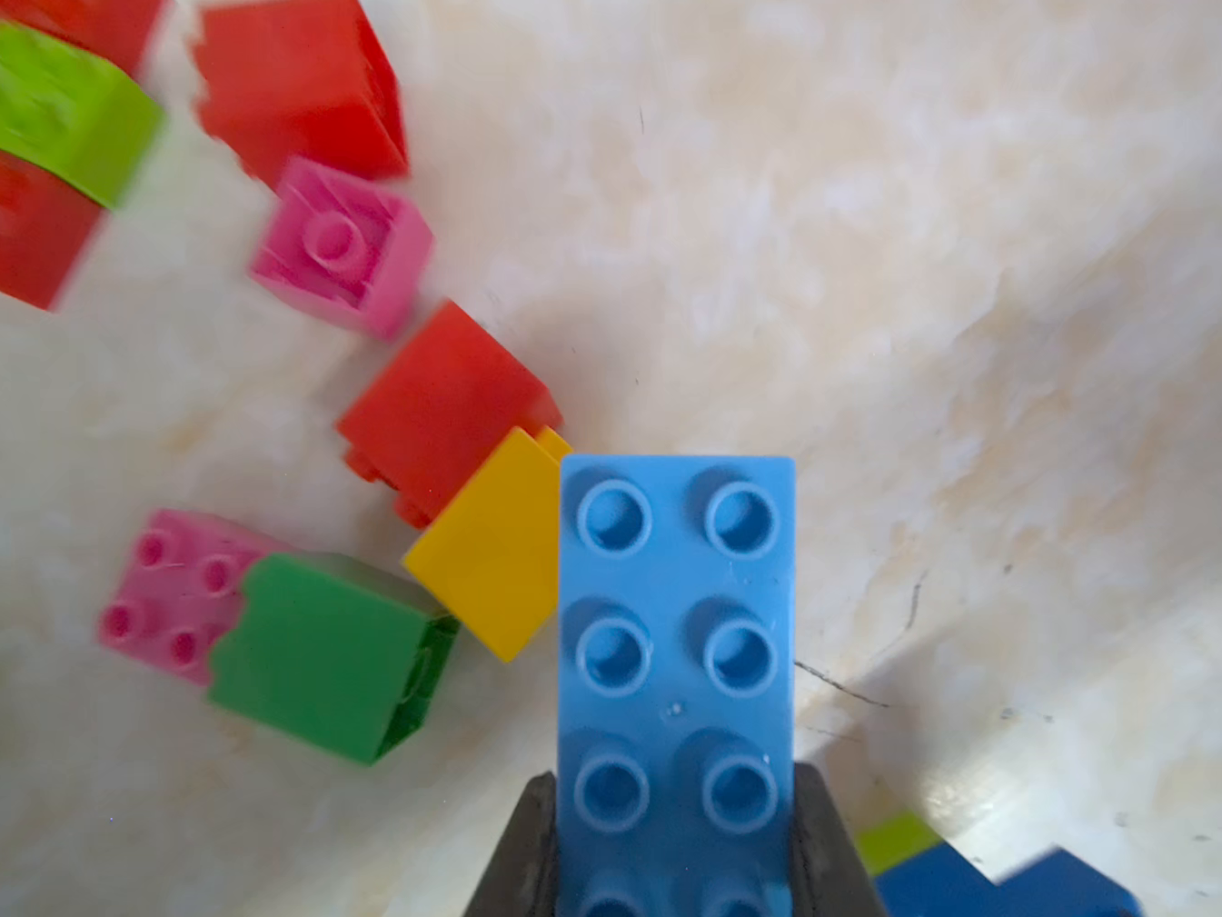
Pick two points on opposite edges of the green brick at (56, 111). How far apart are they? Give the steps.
Actual span ~ 3.1 cm
Opposite edges: (30, 161), (87, 53)
Span in the image = sqrt((87 - 30)**2 + (161 - 53)**2) = 122 px
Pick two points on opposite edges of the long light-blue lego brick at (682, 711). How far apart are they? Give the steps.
Actual span ~ 3.1 cm
Opposite edges: (560, 710), (792, 712)
Span in the image = sqrt((792 - 560)**2 + (712 - 710)**2) = 232 px
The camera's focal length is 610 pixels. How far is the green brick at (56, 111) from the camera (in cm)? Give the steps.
Distance from the camera = focal length * actual span / span in the image = 610 * 3.1 / 122 = 15.5 cm
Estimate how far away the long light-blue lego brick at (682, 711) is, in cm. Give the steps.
Distance from the camera = focal length * actual span / span in the image = 610 * 3.1 / 232 = 8.2 cm
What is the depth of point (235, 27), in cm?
15.1
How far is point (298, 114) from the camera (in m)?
0.151
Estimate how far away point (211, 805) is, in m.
0.155
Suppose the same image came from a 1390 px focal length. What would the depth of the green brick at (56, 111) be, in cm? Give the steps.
Distance from the camera = focal length * actual span / span in the image = 1390 * 3.1 / 122 = 35.3 cm
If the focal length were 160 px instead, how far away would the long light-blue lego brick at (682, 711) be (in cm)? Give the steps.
Distance from the camera = focal length * actual span / span in the image = 160 * 3.1 / 232 = 2.1 cm
